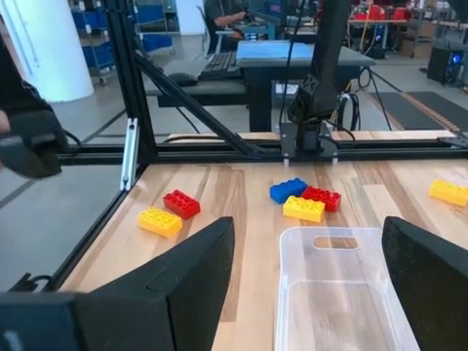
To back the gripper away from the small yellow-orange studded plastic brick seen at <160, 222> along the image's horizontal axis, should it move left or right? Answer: Right.
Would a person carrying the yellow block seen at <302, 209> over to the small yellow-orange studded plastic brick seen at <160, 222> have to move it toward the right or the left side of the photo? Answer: Left.
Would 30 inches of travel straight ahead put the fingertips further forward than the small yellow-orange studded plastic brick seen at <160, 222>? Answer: Yep.
